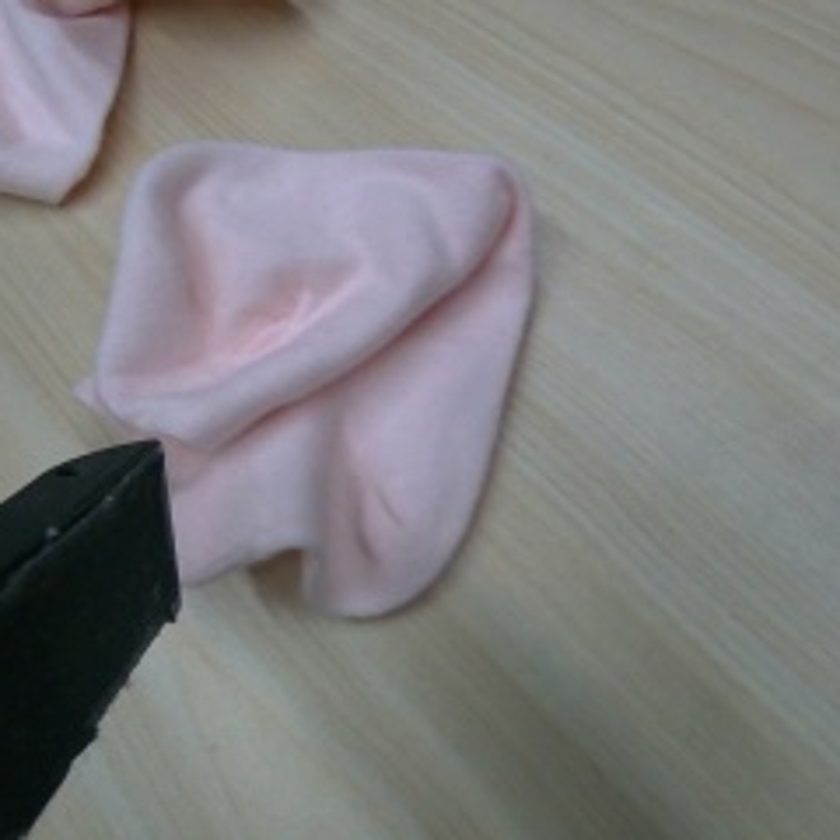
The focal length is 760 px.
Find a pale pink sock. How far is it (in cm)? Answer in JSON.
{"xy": [323, 292], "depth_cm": 17.6}
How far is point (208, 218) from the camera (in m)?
0.180
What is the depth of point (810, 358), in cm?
15.7
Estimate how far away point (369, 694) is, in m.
0.140
